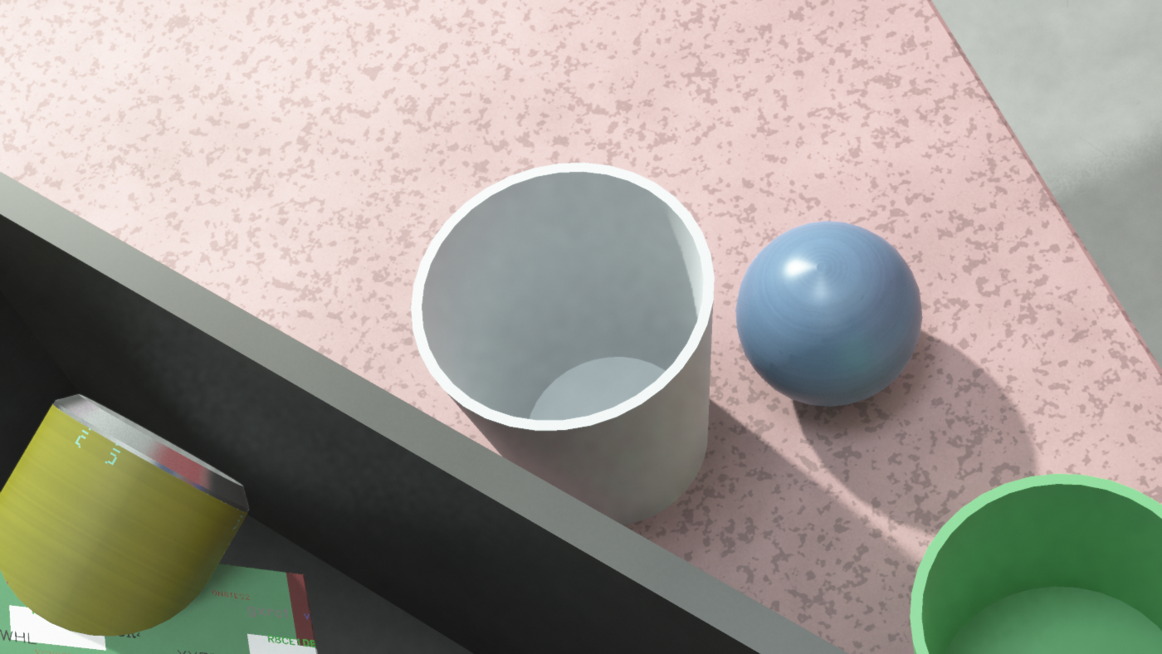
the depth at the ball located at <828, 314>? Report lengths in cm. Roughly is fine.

68 centimetres

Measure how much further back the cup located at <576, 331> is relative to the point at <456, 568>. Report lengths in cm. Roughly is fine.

11 centimetres

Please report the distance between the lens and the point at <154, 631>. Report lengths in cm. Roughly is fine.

54 centimetres

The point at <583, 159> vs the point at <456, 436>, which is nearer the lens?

the point at <456, 436>

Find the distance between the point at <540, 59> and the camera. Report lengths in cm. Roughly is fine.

81 centimetres

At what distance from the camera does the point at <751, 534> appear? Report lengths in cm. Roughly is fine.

71 centimetres

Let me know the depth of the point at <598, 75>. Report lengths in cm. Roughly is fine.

80 centimetres

